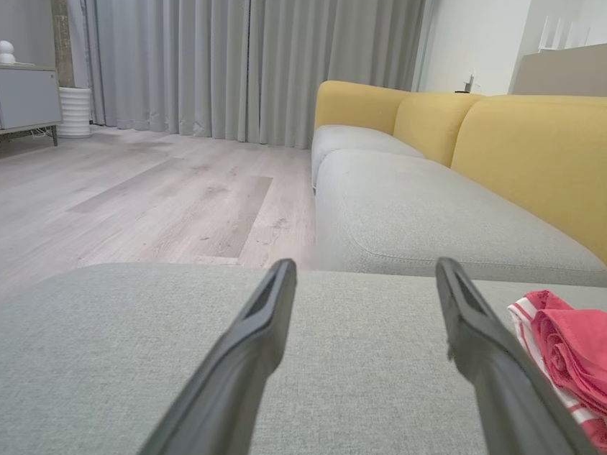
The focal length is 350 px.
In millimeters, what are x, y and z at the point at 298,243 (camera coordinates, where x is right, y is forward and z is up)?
(-16, 1425, -63)

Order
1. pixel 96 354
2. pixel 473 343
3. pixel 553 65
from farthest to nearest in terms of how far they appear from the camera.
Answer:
1. pixel 553 65
2. pixel 96 354
3. pixel 473 343

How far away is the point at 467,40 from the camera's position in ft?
7.169

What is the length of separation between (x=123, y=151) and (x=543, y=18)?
2657 millimetres

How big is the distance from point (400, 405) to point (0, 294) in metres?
1.111

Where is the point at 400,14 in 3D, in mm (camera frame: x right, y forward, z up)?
(897, 3235, 2004)

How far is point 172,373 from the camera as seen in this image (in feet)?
0.845

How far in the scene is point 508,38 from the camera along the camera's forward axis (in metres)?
1.683

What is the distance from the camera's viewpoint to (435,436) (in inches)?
8.00

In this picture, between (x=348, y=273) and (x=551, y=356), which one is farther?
(x=348, y=273)

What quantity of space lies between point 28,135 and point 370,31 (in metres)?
2.871

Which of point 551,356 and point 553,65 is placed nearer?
point 551,356

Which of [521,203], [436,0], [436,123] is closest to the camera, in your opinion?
[521,203]

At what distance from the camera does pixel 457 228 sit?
653mm

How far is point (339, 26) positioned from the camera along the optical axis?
3281 mm

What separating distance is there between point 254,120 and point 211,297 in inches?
134.65

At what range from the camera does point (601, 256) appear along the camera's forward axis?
0.669 meters

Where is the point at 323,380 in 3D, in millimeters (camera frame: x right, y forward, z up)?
(14, 249, -110)

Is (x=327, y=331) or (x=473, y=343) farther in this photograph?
(x=327, y=331)

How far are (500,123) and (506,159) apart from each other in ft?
0.532

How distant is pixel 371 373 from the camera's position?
0.254 m

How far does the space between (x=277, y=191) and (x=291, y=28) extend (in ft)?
6.593

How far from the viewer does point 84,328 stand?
0.310m
